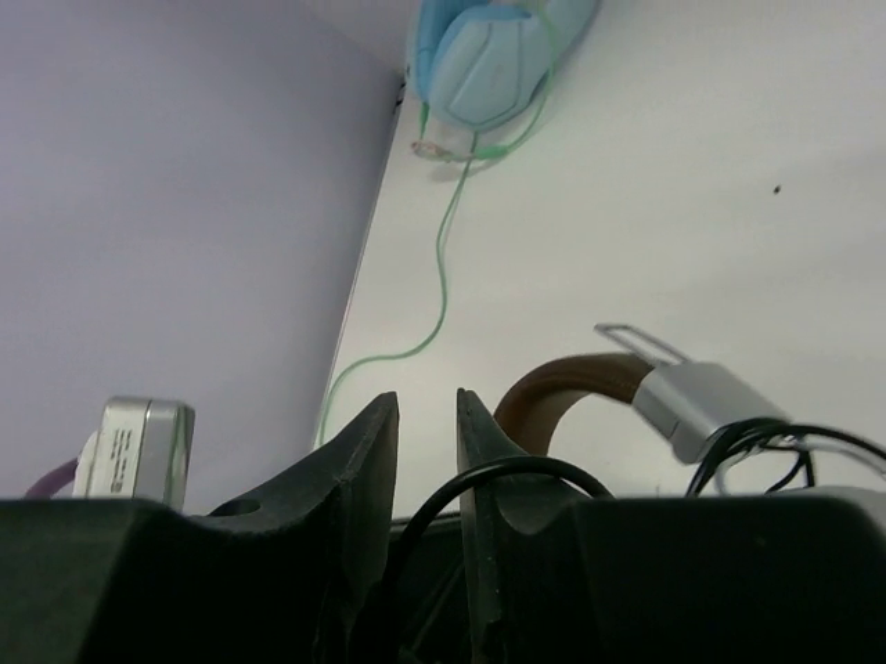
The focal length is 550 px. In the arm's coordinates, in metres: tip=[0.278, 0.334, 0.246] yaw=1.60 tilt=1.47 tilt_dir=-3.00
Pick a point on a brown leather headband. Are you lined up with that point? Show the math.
Brown leather headband: at (533, 407)
Spot straight below the gripper: (767, 519)
Error right in the picture ≈ -0.010 m
Error up in the picture ≈ 0.019 m
Picture right, in the arm's axes = (cos(yaw), sin(yaw)) = (cos(1.60), sin(1.60)) = (-0.029, 1.000)
Picture up, in the arm's axes = (-sin(yaw), cos(yaw)) = (-1.000, -0.029)
Move = error right × picture right + error up × picture up = -0.010 × (-0.029, 1.000) + 0.019 × (-1.000, -0.029) = (-0.019, -0.011) m
New position = tip + move = (0.278, 0.334) + (-0.019, -0.011) = (0.259, 0.323) m
Length of the move = √((-0.019)² + (-0.011)²) = 0.022 m
Lined up (within 0.02 m)? 0.022 ≥ 0.02, so no
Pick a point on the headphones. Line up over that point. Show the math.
Headphones: at (481, 58)
Spot straight below the gripper: (767, 519)
Error right in the picture ≈ -0.079 m
Error up in the picture ≈ 0.383 m
Picture right, in the arm's axes = (cos(yaw), sin(yaw)) = (cos(1.60), sin(1.60)) = (-0.029, 1.000)
Picture up, in the arm's axes = (-sin(yaw), cos(yaw)) = (-1.000, -0.029)
Move = error right × picture right + error up × picture up = -0.079 × (-0.029, 1.000) + 0.383 × (-1.000, -0.029) = (-0.381, -0.090) m
New position = tip + move = (0.278, 0.334) + (-0.381, -0.090) = (-0.103, 0.244) m
Length of the move = √((-0.381)² + (-0.090)²) = 0.391 m
Lined up before moving (within 0.02 m)? 0.391 ≥ 0.02, so no
